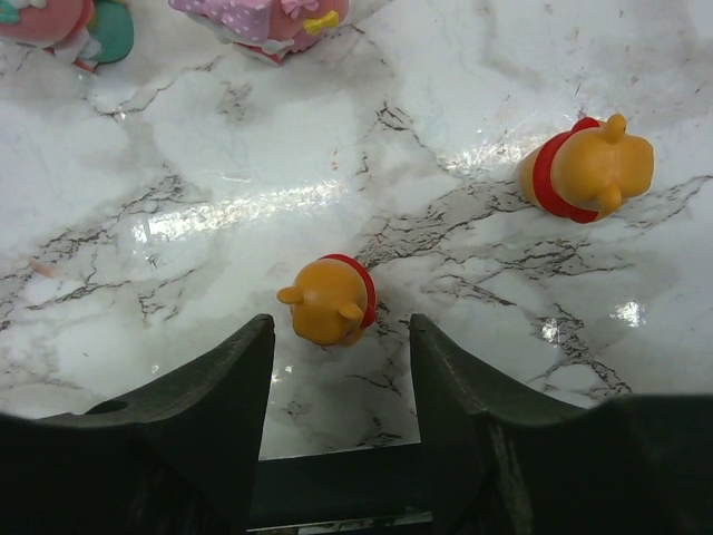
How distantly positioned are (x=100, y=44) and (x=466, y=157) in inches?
5.61

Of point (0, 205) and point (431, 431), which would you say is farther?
point (0, 205)

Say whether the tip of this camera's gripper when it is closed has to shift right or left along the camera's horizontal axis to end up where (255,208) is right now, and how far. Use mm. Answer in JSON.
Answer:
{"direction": "left", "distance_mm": 34}

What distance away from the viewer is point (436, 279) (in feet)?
0.538

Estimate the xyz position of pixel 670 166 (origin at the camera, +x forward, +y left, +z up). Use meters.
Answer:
(0.154, -0.110, 0.037)

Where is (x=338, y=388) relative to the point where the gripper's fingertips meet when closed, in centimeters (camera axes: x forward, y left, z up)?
(2.1, 0.2, -2.6)

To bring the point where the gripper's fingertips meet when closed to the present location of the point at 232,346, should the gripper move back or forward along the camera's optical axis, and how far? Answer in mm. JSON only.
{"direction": "back", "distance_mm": 34}

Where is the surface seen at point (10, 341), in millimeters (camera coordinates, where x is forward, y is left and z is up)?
(183, 148, -30)

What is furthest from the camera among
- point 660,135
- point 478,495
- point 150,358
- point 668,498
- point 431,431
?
point 150,358

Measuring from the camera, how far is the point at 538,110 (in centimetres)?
15.7

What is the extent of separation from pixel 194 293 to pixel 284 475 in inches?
3.21

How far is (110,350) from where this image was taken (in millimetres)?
179

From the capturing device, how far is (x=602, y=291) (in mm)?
158

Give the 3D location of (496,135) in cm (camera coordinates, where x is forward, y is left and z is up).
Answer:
(15.9, -5.0, 4.9)

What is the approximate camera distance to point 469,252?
0.162 metres

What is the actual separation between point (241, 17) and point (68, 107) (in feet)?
0.344

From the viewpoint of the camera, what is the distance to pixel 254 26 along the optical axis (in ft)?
0.387

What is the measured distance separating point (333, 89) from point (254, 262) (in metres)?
0.072

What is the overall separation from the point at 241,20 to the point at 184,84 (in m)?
0.065

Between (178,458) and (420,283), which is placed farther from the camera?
(420,283)

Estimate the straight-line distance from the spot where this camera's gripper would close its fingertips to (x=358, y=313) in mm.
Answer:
28

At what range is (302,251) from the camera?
169 mm

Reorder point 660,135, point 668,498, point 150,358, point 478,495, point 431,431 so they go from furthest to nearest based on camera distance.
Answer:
point 150,358 > point 660,135 > point 431,431 > point 478,495 > point 668,498

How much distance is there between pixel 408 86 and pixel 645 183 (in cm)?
8.7

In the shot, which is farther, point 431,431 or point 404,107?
point 404,107

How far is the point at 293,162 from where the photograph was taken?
0.167 meters

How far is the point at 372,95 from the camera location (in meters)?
0.163
